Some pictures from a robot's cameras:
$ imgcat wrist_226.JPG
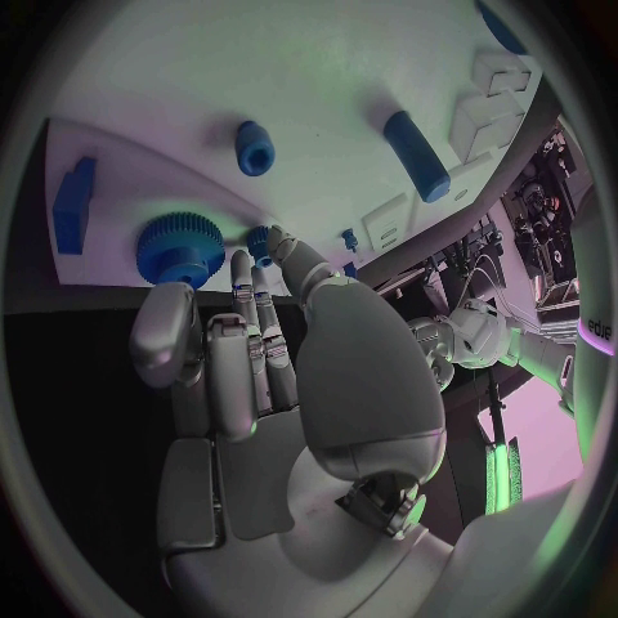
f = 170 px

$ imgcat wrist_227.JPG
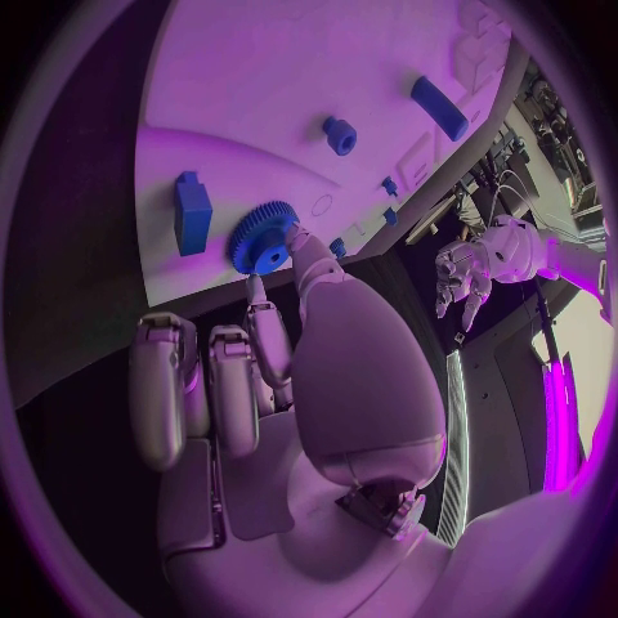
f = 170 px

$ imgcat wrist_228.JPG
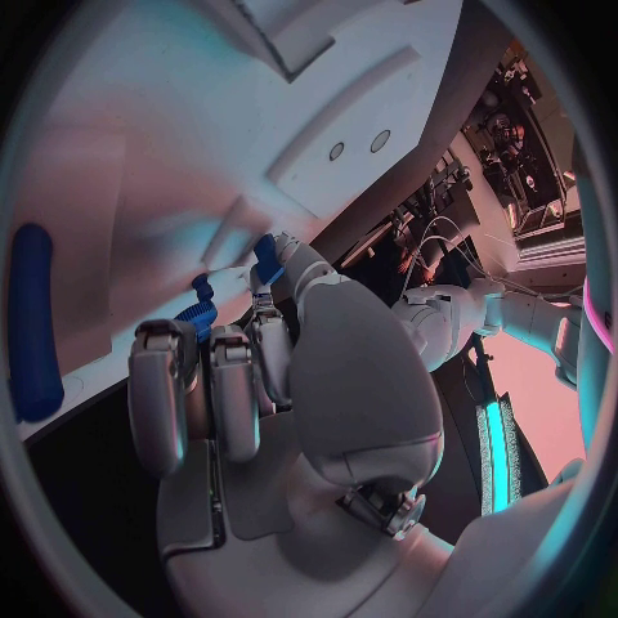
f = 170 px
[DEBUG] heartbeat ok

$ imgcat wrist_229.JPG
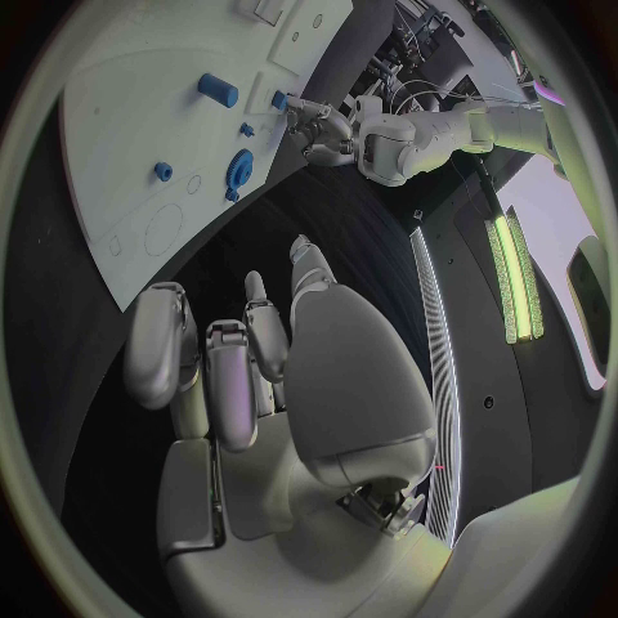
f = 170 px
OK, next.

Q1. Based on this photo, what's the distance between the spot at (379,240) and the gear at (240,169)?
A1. It comes to 64.7 in.

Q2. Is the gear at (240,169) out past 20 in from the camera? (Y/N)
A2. N

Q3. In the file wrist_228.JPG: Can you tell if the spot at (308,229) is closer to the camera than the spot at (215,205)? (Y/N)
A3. N

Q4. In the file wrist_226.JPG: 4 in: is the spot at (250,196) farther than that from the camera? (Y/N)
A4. N

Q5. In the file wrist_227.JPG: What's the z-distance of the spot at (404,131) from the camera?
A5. The depth is 4.4 in.

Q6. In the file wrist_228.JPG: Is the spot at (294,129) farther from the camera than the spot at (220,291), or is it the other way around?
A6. The spot at (220,291) is farther.

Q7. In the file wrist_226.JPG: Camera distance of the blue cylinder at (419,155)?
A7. 2.2 in.

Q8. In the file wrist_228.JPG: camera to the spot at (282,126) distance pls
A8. I'd say 2.7 in.

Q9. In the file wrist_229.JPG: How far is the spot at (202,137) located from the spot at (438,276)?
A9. I'd say 89.4 in.

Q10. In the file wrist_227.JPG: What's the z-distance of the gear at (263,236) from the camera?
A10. Its depth is about 4.6 in.

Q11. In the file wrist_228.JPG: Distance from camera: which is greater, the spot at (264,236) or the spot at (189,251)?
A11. Probably the spot at (264,236).

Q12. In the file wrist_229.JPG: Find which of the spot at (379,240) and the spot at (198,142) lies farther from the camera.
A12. The spot at (379,240) is farther.

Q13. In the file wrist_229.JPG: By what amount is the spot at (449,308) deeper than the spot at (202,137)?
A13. The spot at (449,308) is 47.4 in farther back.

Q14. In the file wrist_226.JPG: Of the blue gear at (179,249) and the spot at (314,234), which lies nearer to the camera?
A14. That's the blue gear at (179,249).

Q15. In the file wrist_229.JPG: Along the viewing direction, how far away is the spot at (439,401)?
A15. Roughly 40.4 in from the viewpoint.

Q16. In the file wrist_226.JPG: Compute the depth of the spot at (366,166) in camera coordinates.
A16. Roughly 3.6 in.

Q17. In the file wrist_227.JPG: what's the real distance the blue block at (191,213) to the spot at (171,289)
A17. I'd say 3.3 in.

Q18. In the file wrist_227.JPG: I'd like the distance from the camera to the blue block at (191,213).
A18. The depth is 2.1 in.

